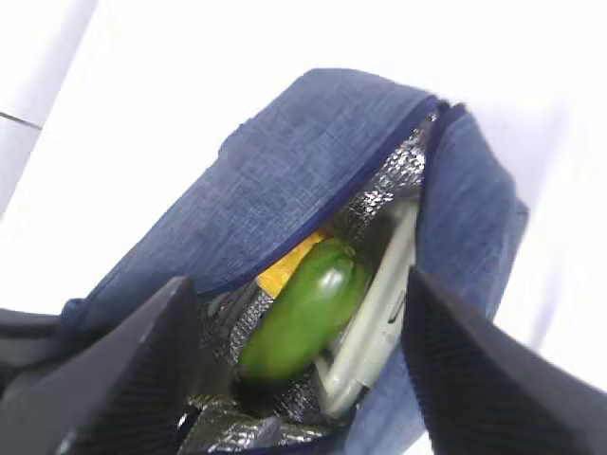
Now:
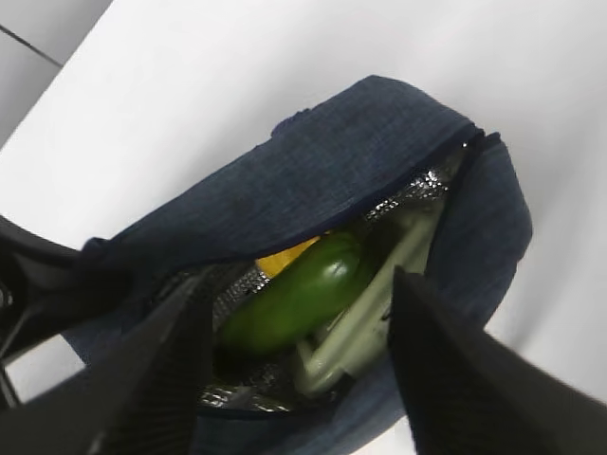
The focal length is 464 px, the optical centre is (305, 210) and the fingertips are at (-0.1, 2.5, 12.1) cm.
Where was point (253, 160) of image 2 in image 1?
[205, 184]
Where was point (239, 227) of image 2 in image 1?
[211, 257]
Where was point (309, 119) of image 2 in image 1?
[253, 129]
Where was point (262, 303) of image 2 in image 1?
[269, 327]
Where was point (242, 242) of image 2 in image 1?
[219, 271]
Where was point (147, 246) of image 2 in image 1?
[125, 295]
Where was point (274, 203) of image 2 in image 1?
[239, 224]
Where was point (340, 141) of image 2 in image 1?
[291, 145]
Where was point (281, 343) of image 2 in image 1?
[295, 364]
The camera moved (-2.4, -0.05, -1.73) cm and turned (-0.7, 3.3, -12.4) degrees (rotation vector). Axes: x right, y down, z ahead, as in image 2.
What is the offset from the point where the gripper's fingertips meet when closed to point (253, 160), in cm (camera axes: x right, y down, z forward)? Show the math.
Match in image 1: (205, 184)
Lens distortion: small
Without the rotation = (205, 184) rotated by (0.7, -3.3, 12.4) degrees = (185, 154)
Shift in x = 185 - 253 = -68 px
Pixels from centre = 185 - 305 = -120 px
Depth = (focal length × move right - pixels from centre × move ahead) / shift = (464 × (-2.4) - (-120) × (-1.73)) / (-68) = (-1113.6 - 207.6) / (-68) = -1321.2 / (-68) = 19.4 cm
Right of the camera = (x - centre x) × depth / focal length = (253 - 305) × 19.4 / 464 = -2.2 cm
Down from the camera = (y - centre y) × depth / focal length = (160 - 210) × 19.4 / 464 = -2.1 cm
Offset = (right, down, depth) - fingertips = (-2.2, -2.1, 19.4) - (-0.1, 2.5, 12.1) = (-2.1, -4.6, 7.3) cm
Between the fingers? no
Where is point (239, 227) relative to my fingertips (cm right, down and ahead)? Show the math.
Match in image 1: (211, 257)
Lens distortion: small
Without the rotation = (211, 257) rotated by (0.7, -3.3, 12.4) degrees = (176, 227)
Shift in x = 176 - 239 = -63 px
Pixels from centre = 176 - 305 = -129 px
Depth = (focal length × move right - pixels from centre × move ahead) / shift = (464 × (-2.4) - (-129) × (-1.73)) / (-63) = (-1113.6 - 223.17) / (-63) = -1336.77 / (-63) = 21.2 cm
Right of the camera = (x - centre x) × depth / focal length = (239 - 305) × 21.2 / 464 = -3.0 cm
Down from the camera = (y - centre y) × depth / focal length = (227 - 210) × 21.2 / 464 = 0.8 cm
Offset = (right, down, depth) - fingertips = (-3.0, 0.8, 21.2) - (-0.1, 2.5, 12.1) = (-2.9, -1.7, 9.1) cm
Between the fingers? no
